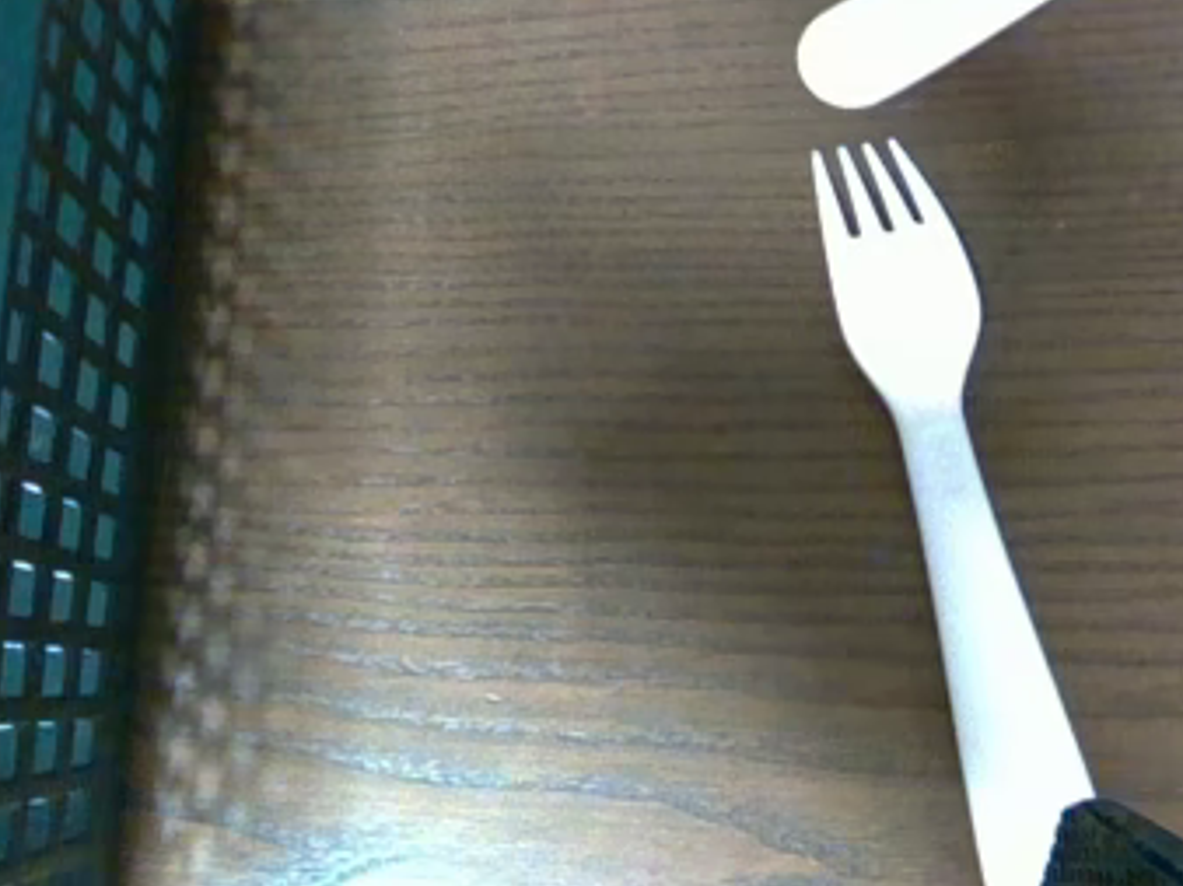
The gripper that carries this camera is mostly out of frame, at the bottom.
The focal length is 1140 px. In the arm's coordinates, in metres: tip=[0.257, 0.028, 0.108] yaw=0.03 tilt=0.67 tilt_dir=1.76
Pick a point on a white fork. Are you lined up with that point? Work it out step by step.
White fork: at (904, 285)
Going straight down, the gripper lands at: (582, 796)
Error right in the image ≈ 0.062 m
Error up in the image ≈ 0.094 m
Image right, in the arm's axes = (cos(yaw), sin(yaw)) = (cos(0.03), sin(0.03)) = (1.000, 0.030)
Image up, in the arm's axes = (-sin(yaw), cos(yaw)) = (-0.030, 1.000)
Move = error right × image right + error up × image up = 0.062 × (1.000, 0.030) + 0.094 × (-0.030, 1.000) = (0.059, 0.096) m
New position = tip + move = (0.257, 0.028) + (0.059, 0.096) = (0.316, 0.124) m
Length of the move = √(0.059² + 0.096²) = 0.113 m
Lined up (within 0.02 m)? 0.113 ≥ 0.02, so no
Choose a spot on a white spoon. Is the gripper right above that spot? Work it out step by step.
White spoon: at (918, 15)
Going straight down, the gripper lands at: (582, 796)
Error right in the image ≈ 0.071 m
Error up in the image ≈ 0.154 m
Image right, in the arm's axes = (cos(yaw), sin(yaw)) = (cos(0.03), sin(0.03)) = (1.000, 0.030)
Image up, in the arm's axes = (-sin(yaw), cos(yaw)) = (-0.030, 1.000)
Move = error right × image right + error up × image up = 0.071 × (1.000, 0.030) + 0.154 × (-0.030, 1.000) = (0.066, 0.156) m
New position = tip + move = (0.257, 0.028) + (0.066, 0.156) = (0.323, 0.184) m
Length of the move = √(0.066² + 0.156²) = 0.169 m
Lined up (within 0.02 m)? 0.169 ≥ 0.02, so no
